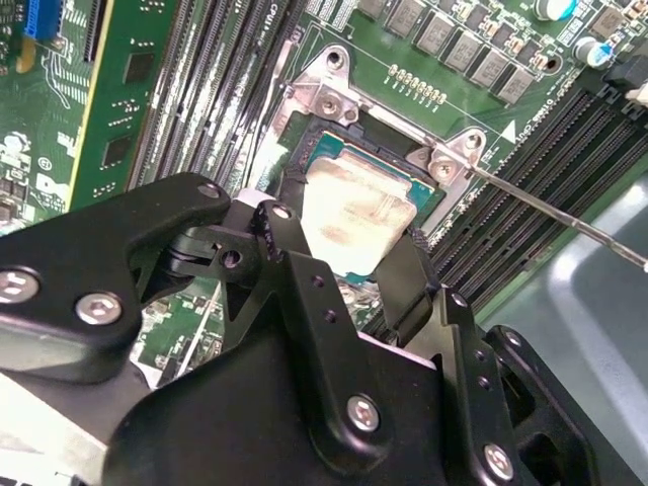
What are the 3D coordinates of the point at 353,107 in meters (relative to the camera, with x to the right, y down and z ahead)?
(0.011, -0.045, 0.136)

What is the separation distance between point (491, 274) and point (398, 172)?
2.66 inches

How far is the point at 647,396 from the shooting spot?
11.9cm

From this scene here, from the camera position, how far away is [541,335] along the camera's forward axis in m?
0.161

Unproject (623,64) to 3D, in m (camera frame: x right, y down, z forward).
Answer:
(0.088, -0.052, 0.116)

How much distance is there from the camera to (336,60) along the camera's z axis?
0.427 ft

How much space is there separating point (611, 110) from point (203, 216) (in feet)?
0.436

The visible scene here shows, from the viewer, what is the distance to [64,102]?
5.61 inches

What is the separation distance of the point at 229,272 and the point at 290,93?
0.218 feet

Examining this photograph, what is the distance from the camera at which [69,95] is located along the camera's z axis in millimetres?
141

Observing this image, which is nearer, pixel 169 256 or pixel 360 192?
pixel 169 256

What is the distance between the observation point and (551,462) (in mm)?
92

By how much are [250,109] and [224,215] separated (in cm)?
5.1

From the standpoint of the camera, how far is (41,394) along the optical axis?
5.5 centimetres

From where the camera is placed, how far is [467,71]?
12.7 cm

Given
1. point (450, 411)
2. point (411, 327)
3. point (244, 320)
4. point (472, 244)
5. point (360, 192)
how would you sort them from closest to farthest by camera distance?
1. point (450, 411)
2. point (244, 320)
3. point (411, 327)
4. point (360, 192)
5. point (472, 244)

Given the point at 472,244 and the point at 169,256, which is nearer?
the point at 169,256

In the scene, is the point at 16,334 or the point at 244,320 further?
the point at 244,320

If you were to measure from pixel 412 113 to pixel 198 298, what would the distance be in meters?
0.128

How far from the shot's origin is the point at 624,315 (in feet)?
0.449

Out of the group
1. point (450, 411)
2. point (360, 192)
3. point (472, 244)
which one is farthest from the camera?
point (472, 244)

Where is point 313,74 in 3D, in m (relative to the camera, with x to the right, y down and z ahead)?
(-0.003, -0.055, 0.132)

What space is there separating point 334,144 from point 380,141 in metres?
0.017
